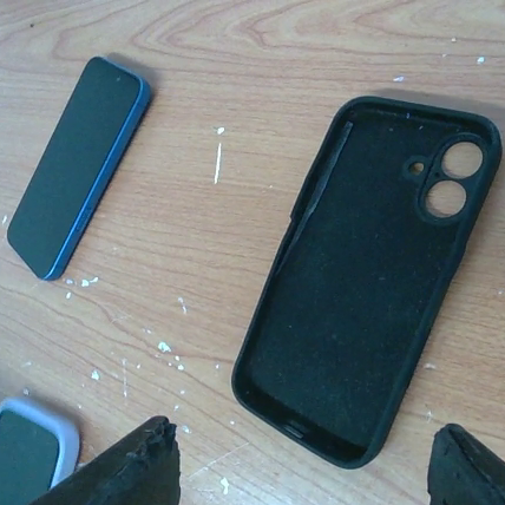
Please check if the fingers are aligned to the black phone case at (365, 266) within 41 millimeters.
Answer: Yep
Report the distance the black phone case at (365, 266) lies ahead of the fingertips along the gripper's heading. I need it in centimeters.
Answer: 11.0
